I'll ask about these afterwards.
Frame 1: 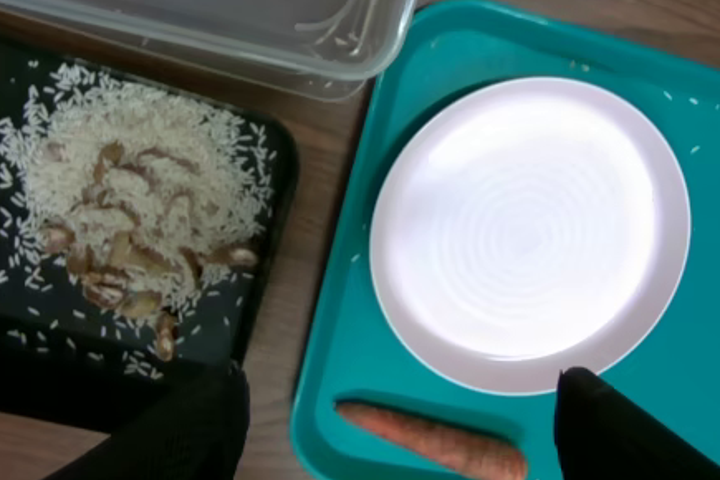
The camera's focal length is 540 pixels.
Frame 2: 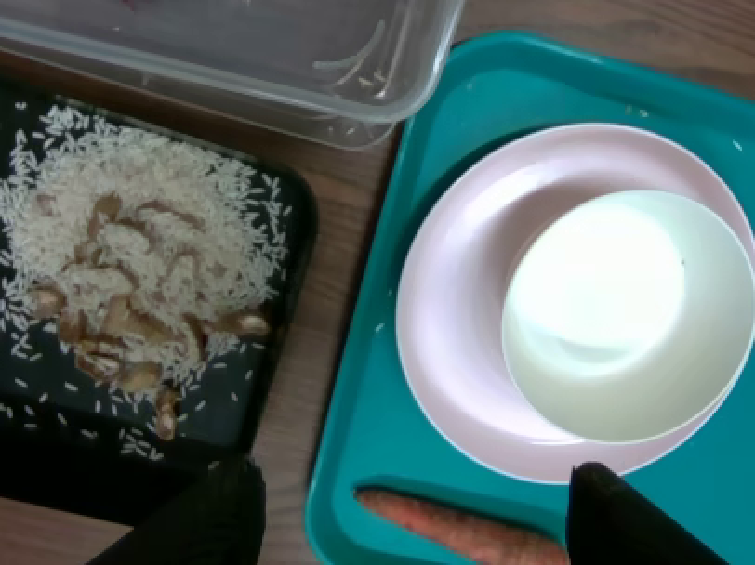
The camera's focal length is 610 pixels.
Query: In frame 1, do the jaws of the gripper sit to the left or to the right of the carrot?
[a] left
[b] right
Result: a
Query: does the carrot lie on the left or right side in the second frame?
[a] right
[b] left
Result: a
